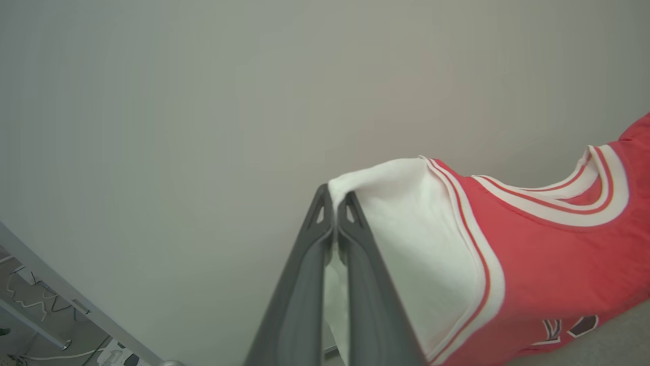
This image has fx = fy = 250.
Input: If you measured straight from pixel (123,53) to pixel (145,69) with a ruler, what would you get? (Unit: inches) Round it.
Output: 1 inch
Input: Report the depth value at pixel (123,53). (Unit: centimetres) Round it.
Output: 25 centimetres
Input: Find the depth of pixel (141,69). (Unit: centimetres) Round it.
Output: 26 centimetres
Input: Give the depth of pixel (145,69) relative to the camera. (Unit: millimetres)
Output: 262 millimetres
